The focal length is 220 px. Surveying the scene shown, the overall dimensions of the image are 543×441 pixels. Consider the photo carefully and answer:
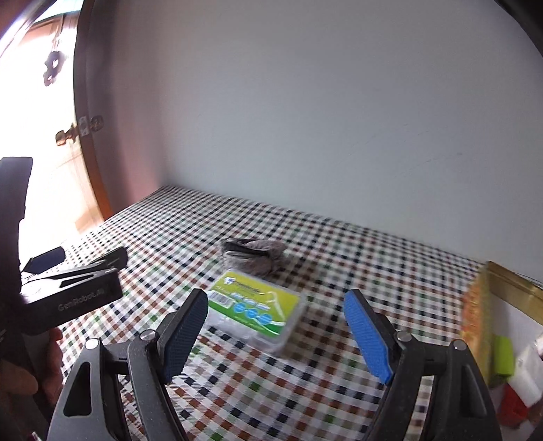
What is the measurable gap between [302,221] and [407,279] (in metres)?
0.17

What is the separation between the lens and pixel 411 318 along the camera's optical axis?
16.4 centimetres

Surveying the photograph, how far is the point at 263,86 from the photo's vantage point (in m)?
0.24

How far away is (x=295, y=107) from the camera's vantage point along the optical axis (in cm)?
24.2

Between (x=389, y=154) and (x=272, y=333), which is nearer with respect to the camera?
(x=272, y=333)

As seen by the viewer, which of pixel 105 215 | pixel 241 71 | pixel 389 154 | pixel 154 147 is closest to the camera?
pixel 389 154

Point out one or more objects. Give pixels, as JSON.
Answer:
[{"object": "gold tin", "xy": [517, 287]}, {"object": "floss-pick box", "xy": [255, 310]}]

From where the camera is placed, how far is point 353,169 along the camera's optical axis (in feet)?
0.82

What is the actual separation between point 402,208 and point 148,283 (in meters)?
0.32

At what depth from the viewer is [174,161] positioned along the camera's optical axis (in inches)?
15.24

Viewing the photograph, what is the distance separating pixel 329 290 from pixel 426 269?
0.14m

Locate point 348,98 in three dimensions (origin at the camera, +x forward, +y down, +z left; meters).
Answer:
(0.208, -0.141, -0.087)

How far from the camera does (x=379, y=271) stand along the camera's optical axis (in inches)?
8.83

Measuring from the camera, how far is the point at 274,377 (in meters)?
0.13

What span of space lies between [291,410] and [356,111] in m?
0.29

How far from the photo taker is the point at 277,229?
0.30m

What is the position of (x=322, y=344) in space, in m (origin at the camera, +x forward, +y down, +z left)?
(0.156, 0.103, -0.043)

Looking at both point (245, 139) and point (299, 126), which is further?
point (245, 139)
